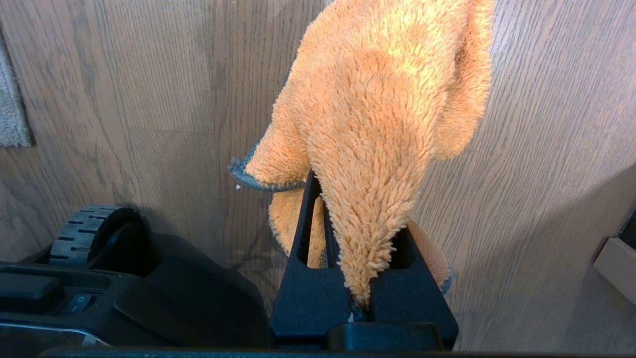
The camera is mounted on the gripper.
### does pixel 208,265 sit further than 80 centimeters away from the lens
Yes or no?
no

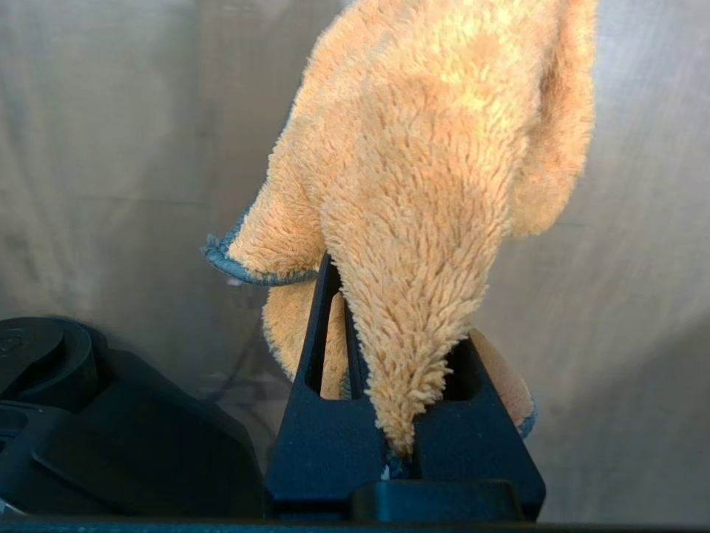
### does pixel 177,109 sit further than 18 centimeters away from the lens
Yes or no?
yes

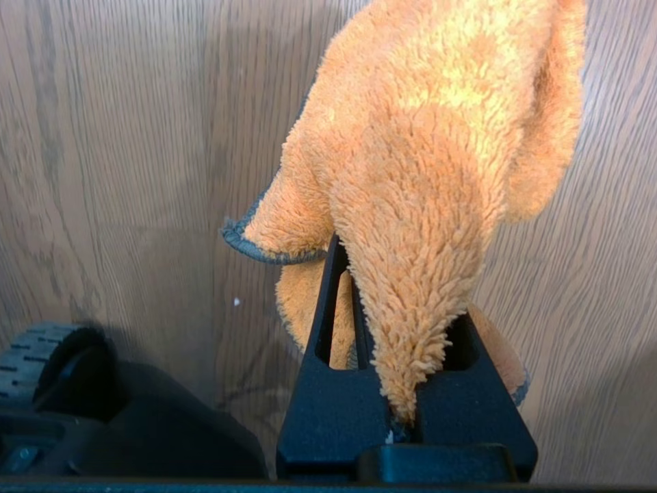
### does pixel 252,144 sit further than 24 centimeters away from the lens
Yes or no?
yes

